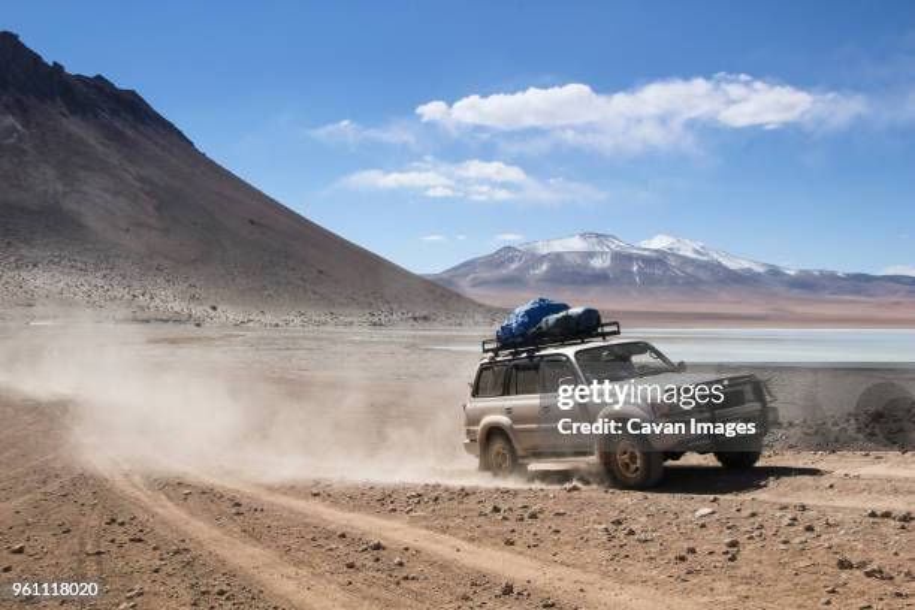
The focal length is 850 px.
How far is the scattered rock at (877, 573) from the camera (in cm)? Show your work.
Opposite edges: (862, 571), (893, 577)
True span ≈ 22.3 cm
Apparent span = √((893 - 862)² + (577 - 571)²) = 32 px
Depth = focal length · true span / apparent span = 850 · 22.3 / 32 = 592.3 cm
